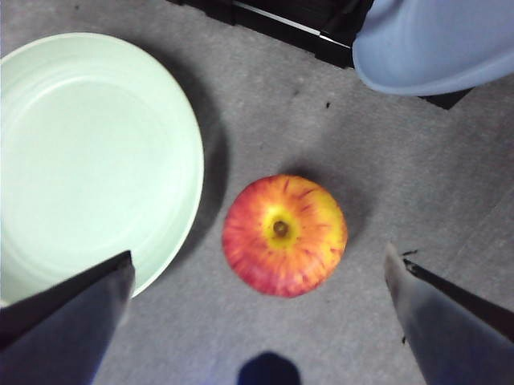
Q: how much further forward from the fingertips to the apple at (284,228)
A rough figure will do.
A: 2 inches
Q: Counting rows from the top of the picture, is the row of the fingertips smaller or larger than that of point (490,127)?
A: larger
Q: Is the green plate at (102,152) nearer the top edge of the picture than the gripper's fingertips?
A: yes
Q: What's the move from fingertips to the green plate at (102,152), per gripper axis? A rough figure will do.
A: left: 5 inches, up: 0 inches and forward: 6 inches
